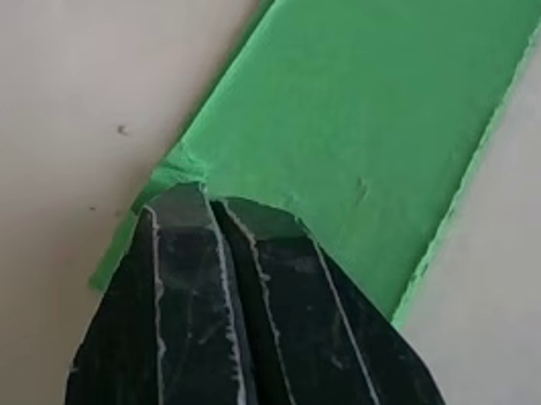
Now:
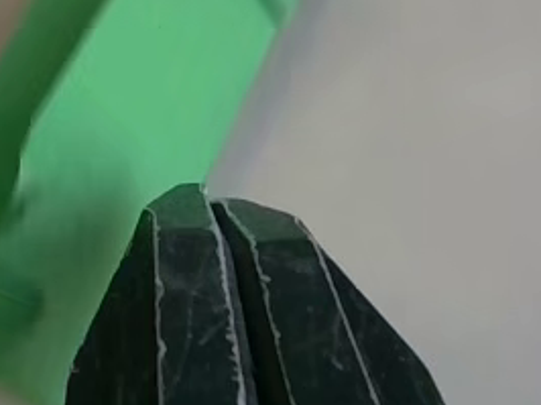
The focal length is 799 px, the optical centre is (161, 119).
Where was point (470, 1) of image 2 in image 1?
out of view
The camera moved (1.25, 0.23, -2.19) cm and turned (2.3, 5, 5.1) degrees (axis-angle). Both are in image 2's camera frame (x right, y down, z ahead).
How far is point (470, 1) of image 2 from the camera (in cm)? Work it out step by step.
In image 1: out of view, so can't triangulate
Depth by eye: about 14.1 cm
